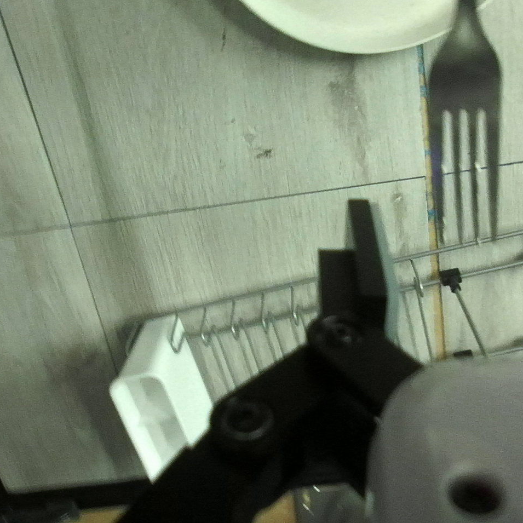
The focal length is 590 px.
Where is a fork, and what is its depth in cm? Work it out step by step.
Location: (465, 78)
Opposite edges: (427, 88), (500, 88)
Size in pixels = 500 − 427 = 73 px
Real size ≈ 5.8 cm
Depth = focal length × real size / size in pixels = 590 × 5.8 / 73 = 46.9 cm
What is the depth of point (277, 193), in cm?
50.3
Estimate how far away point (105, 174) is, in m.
0.495
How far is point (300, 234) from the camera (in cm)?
51.7
